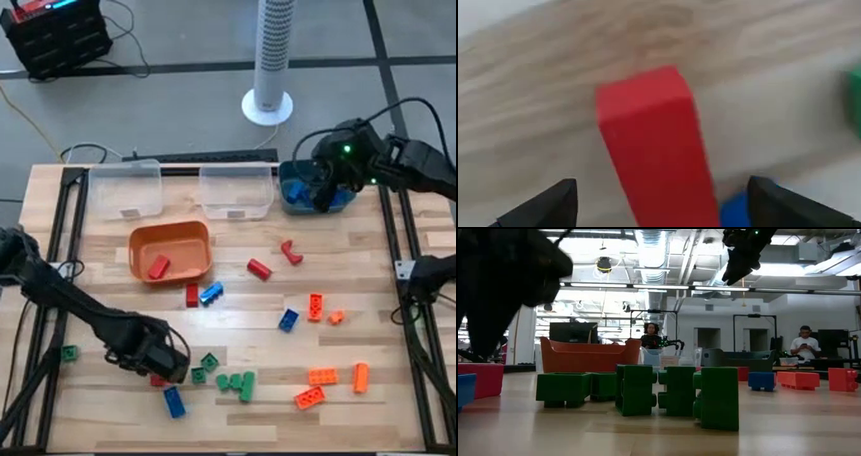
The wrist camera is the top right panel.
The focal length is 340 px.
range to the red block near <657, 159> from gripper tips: 1.4 centimeters
